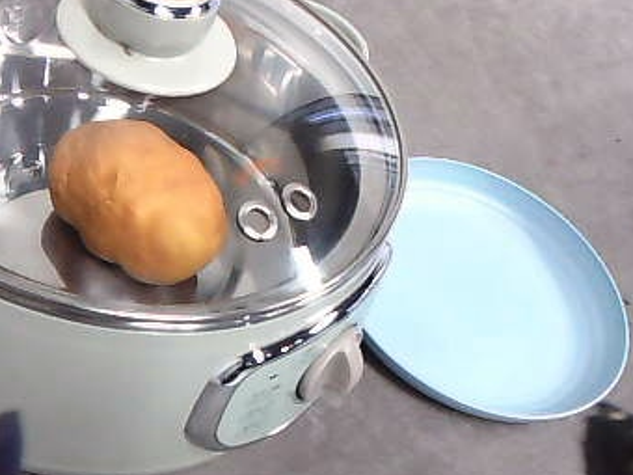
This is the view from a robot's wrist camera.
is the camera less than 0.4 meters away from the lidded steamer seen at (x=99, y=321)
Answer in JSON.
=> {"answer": true}
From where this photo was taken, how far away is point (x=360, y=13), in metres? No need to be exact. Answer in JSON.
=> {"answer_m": 0.72}
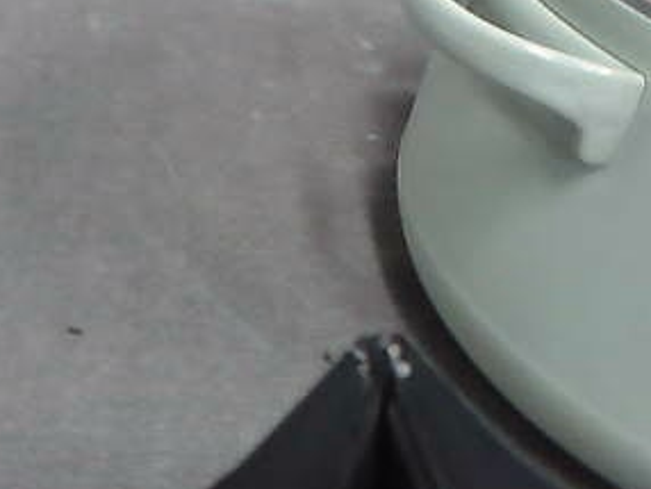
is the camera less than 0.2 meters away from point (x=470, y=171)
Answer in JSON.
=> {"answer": false}
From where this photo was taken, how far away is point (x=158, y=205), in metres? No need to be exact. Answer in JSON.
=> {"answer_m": 0.35}
